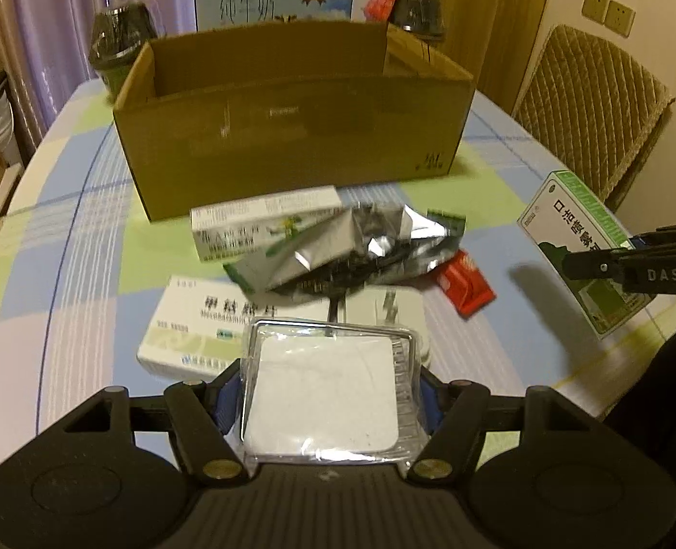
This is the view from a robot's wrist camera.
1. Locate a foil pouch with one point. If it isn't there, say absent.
354,257
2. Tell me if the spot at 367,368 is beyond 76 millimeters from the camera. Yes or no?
yes
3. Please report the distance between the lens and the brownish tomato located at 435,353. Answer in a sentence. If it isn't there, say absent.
absent
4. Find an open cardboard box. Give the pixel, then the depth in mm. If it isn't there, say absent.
287,122, 286 millimeters
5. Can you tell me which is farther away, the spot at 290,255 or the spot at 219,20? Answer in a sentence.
I'd go with the spot at 219,20.
